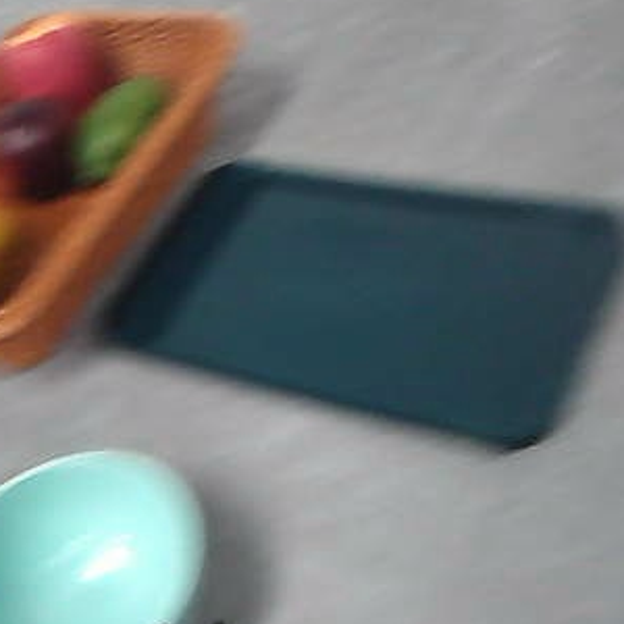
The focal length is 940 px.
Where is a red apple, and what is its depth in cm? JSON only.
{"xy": [53, 59], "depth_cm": 63.3}
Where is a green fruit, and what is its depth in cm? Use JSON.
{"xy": [125, 111], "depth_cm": 59.3}
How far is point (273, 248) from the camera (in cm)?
56.7
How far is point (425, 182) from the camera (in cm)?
56.9
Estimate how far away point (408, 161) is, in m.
0.585
